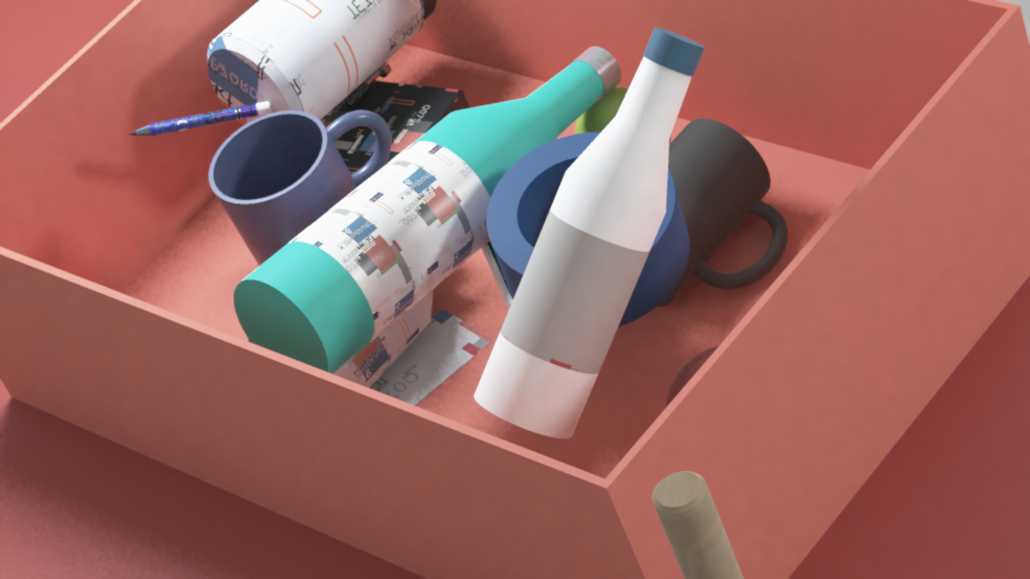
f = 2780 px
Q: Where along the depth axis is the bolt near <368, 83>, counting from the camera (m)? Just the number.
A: 1.94
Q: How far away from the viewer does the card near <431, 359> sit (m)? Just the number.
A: 1.78
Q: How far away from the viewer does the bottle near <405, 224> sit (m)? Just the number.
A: 1.64
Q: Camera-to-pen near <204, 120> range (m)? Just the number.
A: 1.85
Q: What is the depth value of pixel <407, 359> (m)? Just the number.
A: 1.79
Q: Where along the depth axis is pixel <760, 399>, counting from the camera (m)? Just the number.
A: 1.49
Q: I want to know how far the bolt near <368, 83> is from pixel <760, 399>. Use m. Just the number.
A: 0.55
